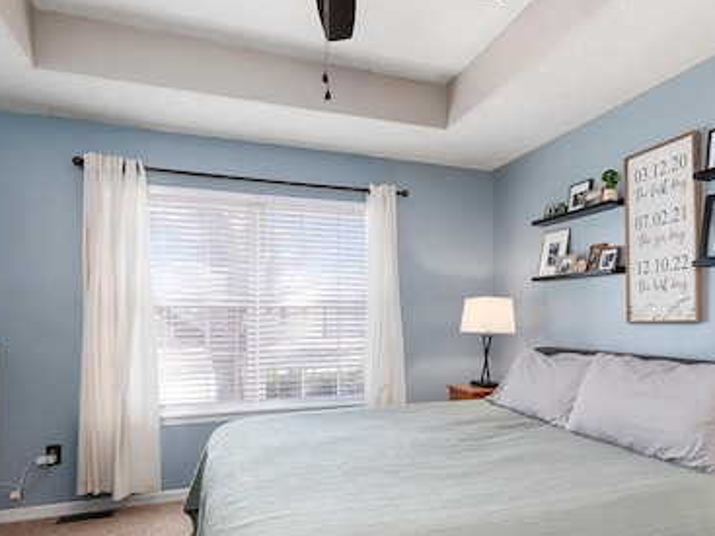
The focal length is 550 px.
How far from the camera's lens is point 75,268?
384 centimetres

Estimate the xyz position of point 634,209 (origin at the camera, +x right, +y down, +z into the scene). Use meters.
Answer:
(1.56, -0.33, 2.91)

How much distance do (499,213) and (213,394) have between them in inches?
104

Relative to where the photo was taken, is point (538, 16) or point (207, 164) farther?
point (207, 164)

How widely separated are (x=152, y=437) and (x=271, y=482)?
2.20 metres

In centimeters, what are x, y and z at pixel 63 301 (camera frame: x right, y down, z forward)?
(-181, 23, 381)

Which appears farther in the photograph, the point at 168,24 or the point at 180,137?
the point at 180,137

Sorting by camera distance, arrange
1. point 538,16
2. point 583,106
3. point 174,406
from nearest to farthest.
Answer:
point 538,16 → point 583,106 → point 174,406

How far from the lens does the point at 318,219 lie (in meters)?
4.27

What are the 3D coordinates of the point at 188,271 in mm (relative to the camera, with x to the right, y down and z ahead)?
(-1120, 45, 4014)

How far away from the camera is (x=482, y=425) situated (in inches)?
103

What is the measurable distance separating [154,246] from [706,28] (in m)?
3.43

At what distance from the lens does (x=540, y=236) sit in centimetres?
390

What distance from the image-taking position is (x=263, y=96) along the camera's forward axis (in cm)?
341

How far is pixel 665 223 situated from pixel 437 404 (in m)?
1.62

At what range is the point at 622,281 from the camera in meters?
3.02

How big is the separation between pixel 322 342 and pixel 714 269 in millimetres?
2720

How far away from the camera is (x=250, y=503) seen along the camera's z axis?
1.62 metres

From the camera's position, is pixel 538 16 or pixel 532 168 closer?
pixel 538 16

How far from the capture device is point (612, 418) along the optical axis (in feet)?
7.15

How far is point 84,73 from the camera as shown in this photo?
3193 mm

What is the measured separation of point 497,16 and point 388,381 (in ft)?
8.30

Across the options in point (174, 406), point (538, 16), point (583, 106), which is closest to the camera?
point (538, 16)
